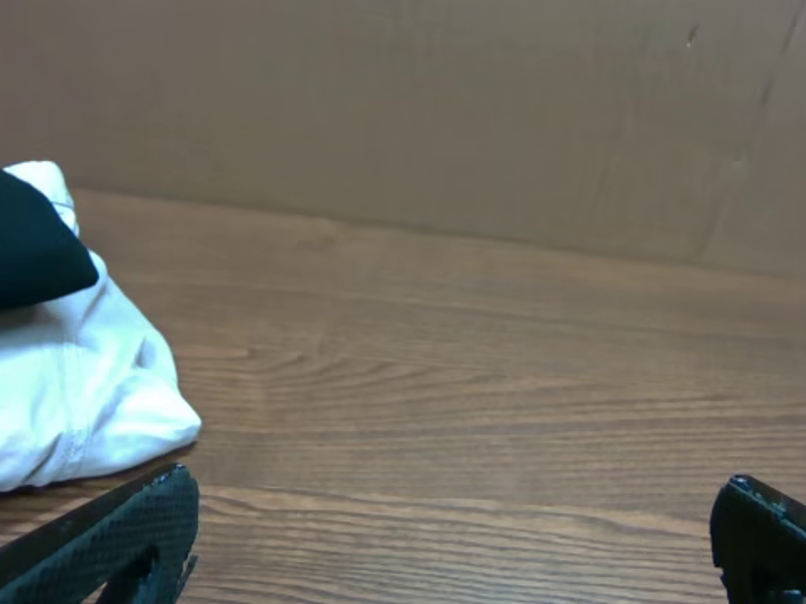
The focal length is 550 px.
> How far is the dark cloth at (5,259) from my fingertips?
25.6 cm
